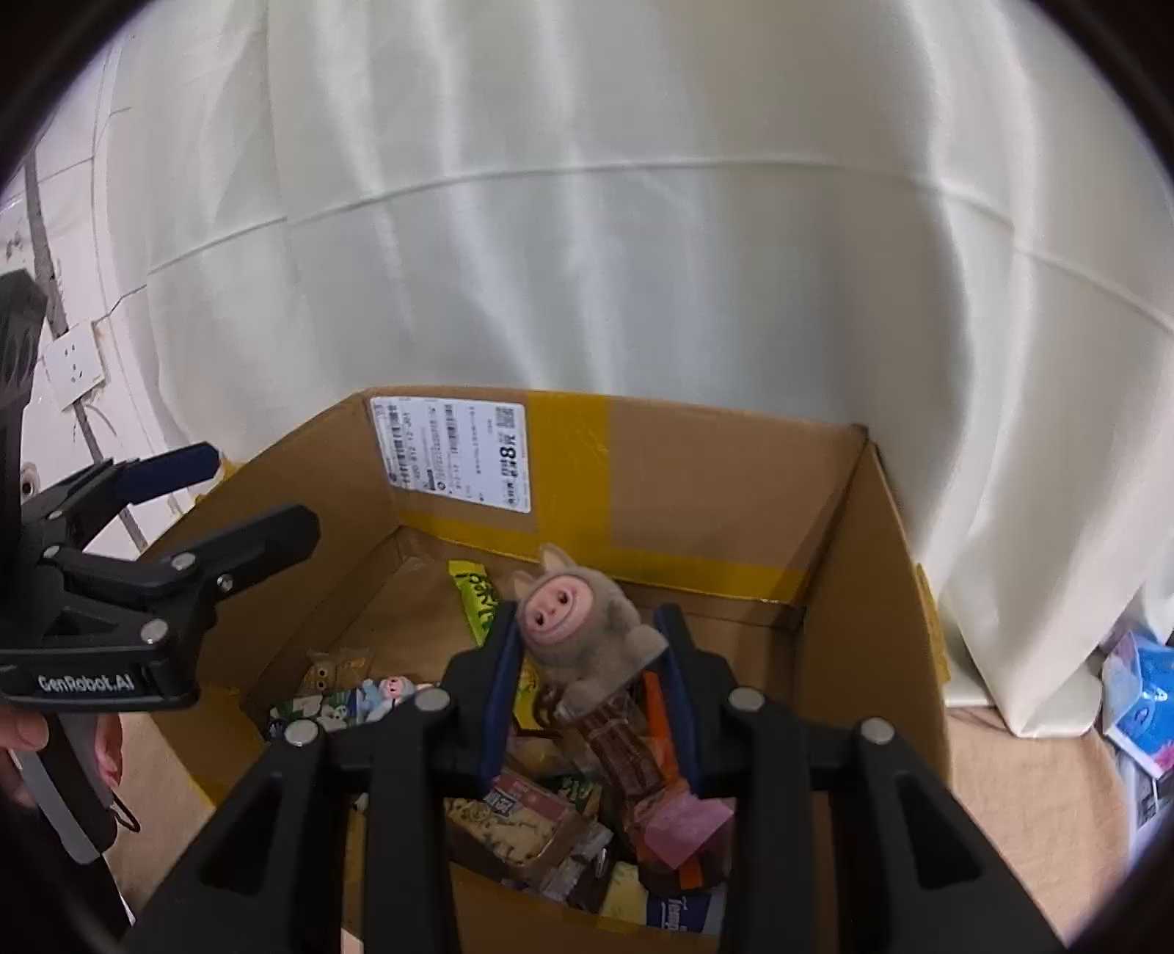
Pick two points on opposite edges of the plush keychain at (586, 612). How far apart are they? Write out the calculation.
Actual size ≈ 2.8 cm
Edge pixels: (534, 660), (618, 585)
Size in pixels = √((618 − 534)² + (660 − 585)²) = 113 px
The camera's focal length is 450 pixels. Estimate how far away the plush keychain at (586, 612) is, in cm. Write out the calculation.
Depth = focal length × actual size / size in pixels = 450 × 2.8 / 113 = 11.2 cm
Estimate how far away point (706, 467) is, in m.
0.244
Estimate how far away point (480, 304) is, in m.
0.244
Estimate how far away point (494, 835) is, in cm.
15.8
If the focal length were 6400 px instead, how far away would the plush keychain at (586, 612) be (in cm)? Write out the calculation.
Depth = focal length × actual size / size in pixels = 6400 × 2.8 / 113 = 158.6 cm
